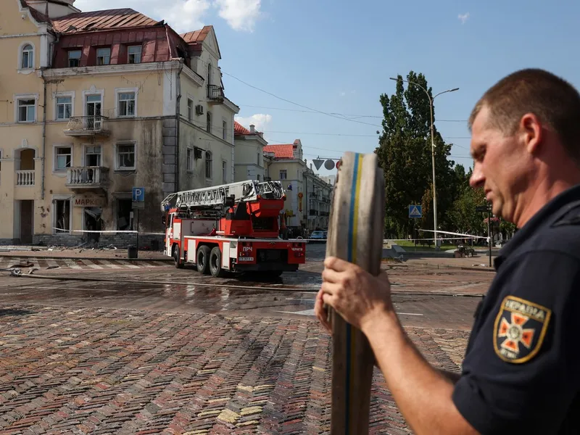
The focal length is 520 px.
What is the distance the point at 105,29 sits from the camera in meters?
33.9

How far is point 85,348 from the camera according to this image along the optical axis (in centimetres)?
653

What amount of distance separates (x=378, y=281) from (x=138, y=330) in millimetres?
6925

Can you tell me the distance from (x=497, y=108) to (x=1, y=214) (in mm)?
38895

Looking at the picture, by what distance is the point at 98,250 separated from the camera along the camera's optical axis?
30.6m

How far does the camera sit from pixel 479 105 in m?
1.47

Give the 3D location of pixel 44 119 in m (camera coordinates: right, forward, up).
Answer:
(-16.11, 34.16, 6.40)

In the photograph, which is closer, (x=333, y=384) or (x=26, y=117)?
(x=333, y=384)

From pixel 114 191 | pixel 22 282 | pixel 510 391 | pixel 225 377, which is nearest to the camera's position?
pixel 510 391

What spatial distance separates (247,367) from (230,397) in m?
1.01

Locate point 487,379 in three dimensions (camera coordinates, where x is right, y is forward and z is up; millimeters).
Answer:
(419, 1104, -344)

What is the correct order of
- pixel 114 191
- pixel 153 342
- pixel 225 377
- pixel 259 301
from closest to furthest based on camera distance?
pixel 225 377, pixel 153 342, pixel 259 301, pixel 114 191

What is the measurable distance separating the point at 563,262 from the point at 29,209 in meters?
38.8

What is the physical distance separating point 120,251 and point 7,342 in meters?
23.7

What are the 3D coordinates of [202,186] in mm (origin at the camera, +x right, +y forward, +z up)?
(-6207, 36969, 2189)

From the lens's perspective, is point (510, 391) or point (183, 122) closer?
point (510, 391)

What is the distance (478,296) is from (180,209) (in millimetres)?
13727

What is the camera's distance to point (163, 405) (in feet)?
14.7

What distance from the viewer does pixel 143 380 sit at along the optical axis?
5.17 m

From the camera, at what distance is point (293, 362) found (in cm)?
592

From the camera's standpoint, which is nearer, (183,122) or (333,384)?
(333,384)

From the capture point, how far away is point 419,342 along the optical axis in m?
7.04

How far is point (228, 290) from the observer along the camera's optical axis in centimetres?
1391
